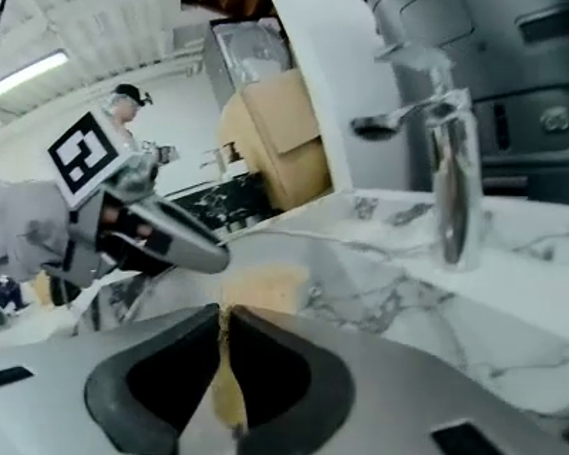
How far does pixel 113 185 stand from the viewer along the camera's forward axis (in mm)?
127

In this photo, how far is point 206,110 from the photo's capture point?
3.05 m

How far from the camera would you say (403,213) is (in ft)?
0.93

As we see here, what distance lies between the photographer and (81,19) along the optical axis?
969mm

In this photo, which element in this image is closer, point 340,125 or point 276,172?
point 340,125

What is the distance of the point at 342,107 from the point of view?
654 millimetres

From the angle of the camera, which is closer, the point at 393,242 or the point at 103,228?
the point at 103,228

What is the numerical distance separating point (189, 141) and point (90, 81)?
208.3 centimetres

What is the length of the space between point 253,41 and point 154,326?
2014mm

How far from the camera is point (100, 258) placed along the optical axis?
146 millimetres

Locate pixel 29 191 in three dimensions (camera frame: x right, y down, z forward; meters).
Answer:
(-0.209, -0.024, 0.097)

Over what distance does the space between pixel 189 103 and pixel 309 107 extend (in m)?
3.16

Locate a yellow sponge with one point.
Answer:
[263,289]

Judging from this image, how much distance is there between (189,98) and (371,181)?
3430mm

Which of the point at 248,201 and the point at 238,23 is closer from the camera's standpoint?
the point at 248,201

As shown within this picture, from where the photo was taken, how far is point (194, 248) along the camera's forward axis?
170mm

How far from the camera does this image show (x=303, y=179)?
0.81m

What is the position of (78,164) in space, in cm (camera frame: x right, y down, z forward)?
(-15.0, -4.4, 10.7)
